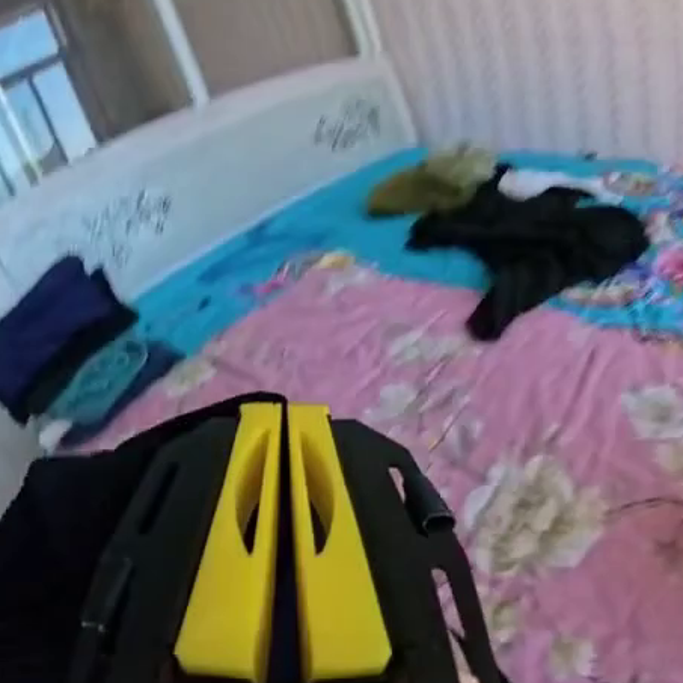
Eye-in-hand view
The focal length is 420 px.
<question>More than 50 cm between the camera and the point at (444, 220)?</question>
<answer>Yes.</answer>
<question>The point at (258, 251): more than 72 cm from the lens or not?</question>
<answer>Yes.</answer>
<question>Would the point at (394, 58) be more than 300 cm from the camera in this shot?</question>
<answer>No.</answer>
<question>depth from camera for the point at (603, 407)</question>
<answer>Roughly 57.4 cm from the viewpoint.</answer>
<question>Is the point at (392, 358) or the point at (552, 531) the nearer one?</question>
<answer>That's the point at (552, 531).</answer>
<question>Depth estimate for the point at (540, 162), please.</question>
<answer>Around 153.9 cm.</answer>
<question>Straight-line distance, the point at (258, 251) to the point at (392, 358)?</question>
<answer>Straight line: 79.6 cm.</answer>
